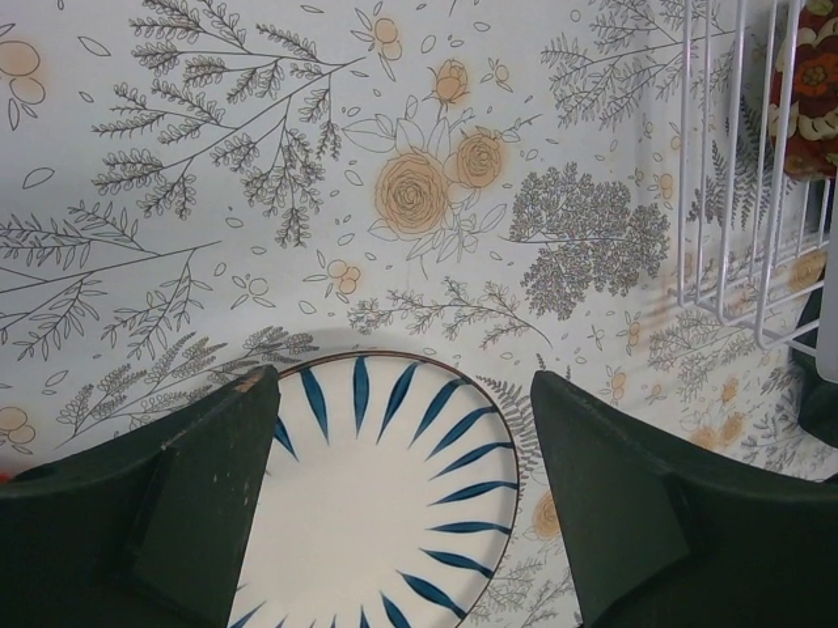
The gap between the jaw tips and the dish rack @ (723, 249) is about 27.0 cm.
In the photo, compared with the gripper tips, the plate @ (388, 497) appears lower.
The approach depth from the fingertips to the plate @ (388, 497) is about 2.1 cm.
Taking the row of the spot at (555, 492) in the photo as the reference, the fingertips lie above it.
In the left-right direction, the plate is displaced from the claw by 1.0 cm left.
